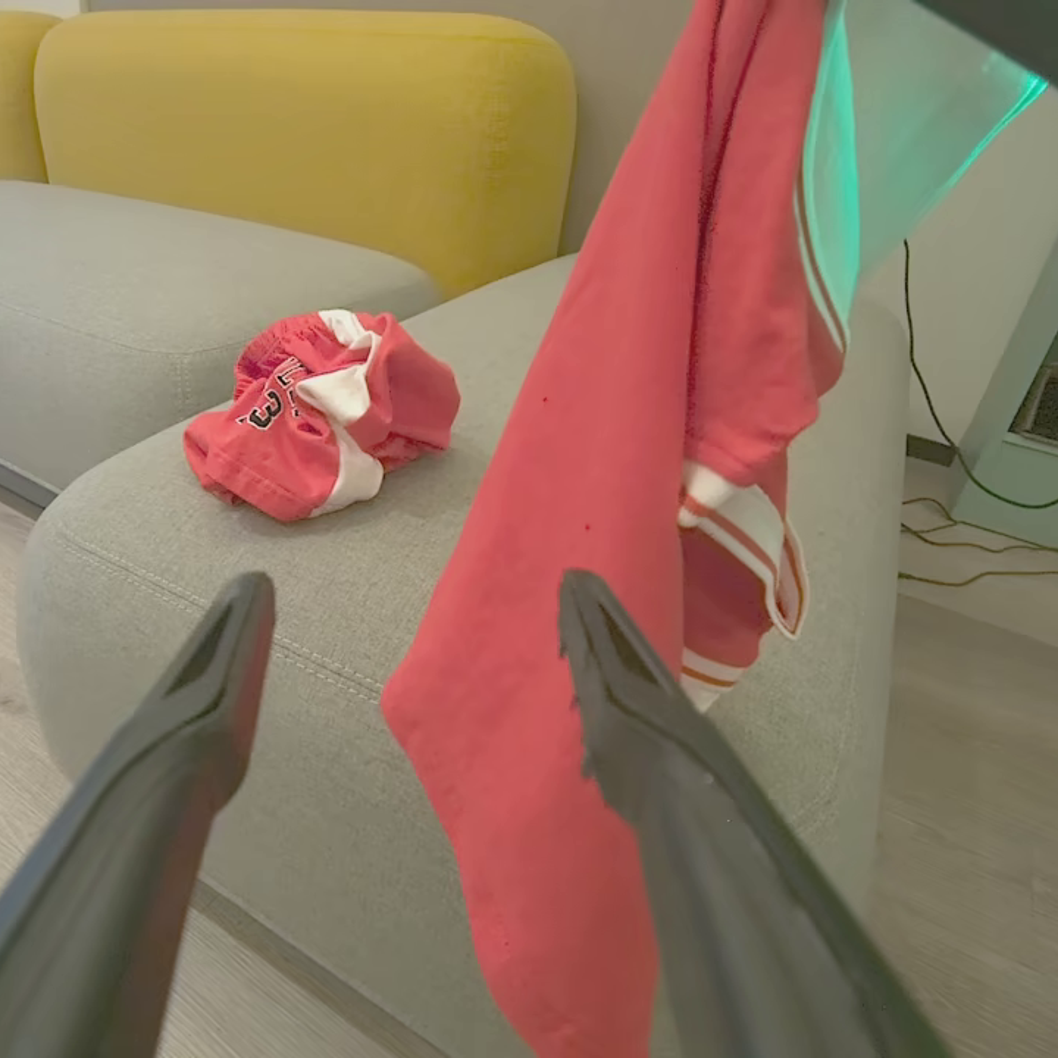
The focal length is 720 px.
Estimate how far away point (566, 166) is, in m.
1.17
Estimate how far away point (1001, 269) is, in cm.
108.2
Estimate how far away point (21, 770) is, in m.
0.70
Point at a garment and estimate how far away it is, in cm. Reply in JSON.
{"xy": [344, 406], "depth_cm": 42.3}
